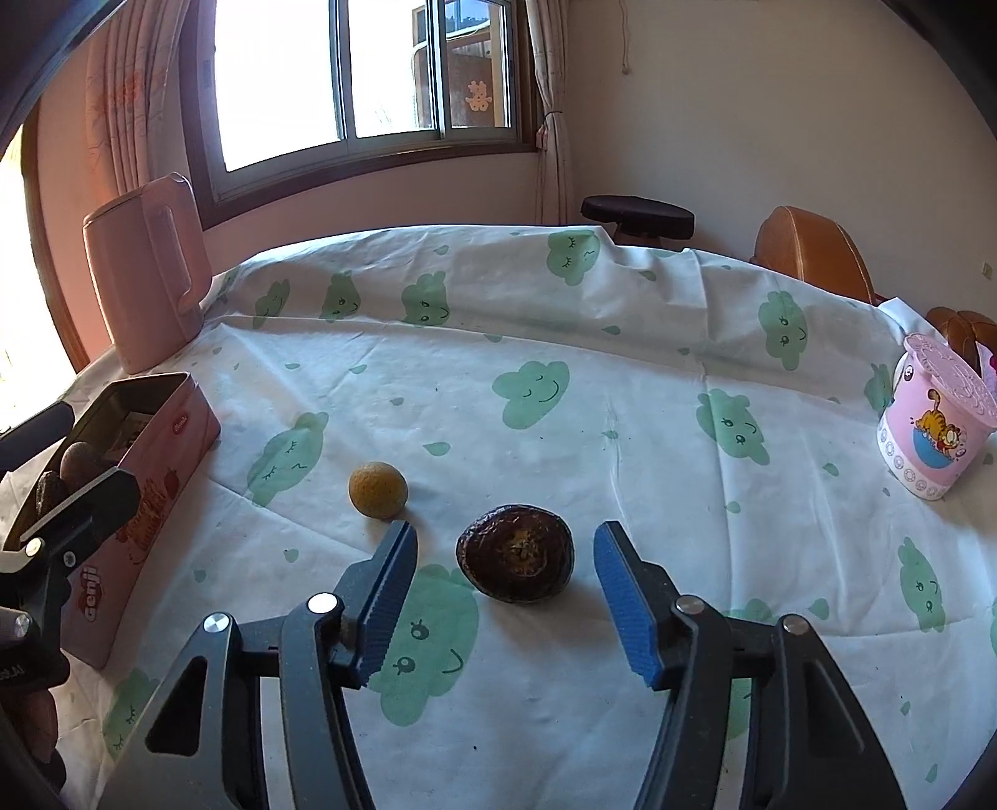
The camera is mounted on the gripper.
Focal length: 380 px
- grip width for the dark round fruit near [517, 552]: 4.2 cm.
